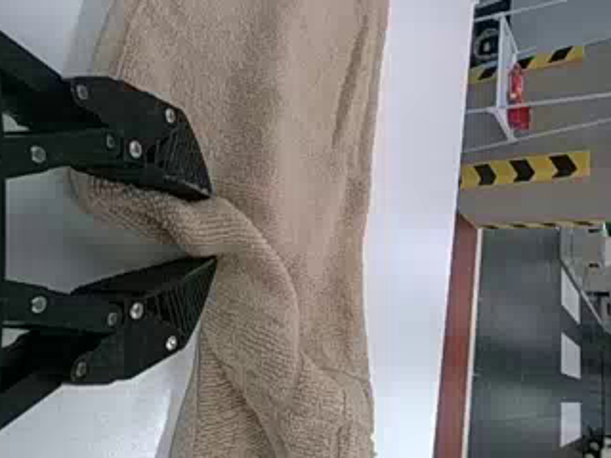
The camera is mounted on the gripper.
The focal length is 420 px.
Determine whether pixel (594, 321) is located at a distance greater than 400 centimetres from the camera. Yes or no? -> Yes.
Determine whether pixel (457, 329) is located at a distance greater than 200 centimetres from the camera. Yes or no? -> Yes.
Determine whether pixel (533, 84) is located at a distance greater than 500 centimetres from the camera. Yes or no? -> No.
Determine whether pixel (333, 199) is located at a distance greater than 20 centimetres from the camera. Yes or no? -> Yes.
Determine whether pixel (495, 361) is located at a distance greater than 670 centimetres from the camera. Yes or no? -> No.
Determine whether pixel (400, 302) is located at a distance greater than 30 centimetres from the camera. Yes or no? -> Yes.
